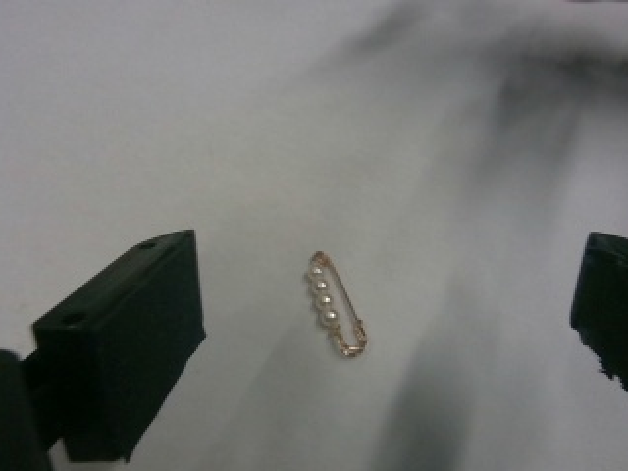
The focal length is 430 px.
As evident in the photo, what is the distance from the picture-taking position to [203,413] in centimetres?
11.9

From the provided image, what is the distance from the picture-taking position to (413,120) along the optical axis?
196mm

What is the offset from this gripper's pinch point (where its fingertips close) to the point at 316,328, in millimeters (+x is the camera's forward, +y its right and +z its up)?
(22, -17, -22)

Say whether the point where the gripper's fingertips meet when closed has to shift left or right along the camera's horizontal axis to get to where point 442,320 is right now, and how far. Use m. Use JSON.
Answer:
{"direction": "right", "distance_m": 0.024}

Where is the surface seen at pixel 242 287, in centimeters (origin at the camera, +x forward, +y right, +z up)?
(14.1, -2.3, -1.7)

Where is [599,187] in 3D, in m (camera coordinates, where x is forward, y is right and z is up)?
(0.180, 0.128, 0.022)

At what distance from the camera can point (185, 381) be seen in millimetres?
123

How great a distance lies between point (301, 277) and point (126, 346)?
8.0cm

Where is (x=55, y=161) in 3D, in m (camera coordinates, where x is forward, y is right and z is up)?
(0.167, -0.096, 0.028)

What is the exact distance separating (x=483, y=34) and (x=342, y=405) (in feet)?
0.755

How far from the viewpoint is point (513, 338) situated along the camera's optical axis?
137 mm

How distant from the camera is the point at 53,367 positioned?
0.064 meters

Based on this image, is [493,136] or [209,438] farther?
[493,136]

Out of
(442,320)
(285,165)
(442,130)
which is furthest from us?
(442,130)

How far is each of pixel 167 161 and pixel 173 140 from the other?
0.48 inches

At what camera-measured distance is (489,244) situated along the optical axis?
0.159 meters

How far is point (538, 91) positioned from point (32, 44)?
0.250m

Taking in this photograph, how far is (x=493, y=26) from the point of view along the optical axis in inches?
10.00

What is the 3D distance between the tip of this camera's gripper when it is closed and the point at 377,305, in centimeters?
3.3

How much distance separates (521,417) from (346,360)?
0.055m

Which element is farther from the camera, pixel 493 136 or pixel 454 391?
pixel 493 136

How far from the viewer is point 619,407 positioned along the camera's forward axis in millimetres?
126

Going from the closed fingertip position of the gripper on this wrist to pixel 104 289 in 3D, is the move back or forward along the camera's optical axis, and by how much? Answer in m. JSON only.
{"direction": "back", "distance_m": 0.040}

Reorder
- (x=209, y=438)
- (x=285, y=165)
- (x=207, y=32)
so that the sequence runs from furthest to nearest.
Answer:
(x=207, y=32)
(x=285, y=165)
(x=209, y=438)

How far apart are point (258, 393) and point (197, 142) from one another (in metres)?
0.104

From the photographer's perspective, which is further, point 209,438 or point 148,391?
point 209,438

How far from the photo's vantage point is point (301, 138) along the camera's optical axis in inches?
7.23
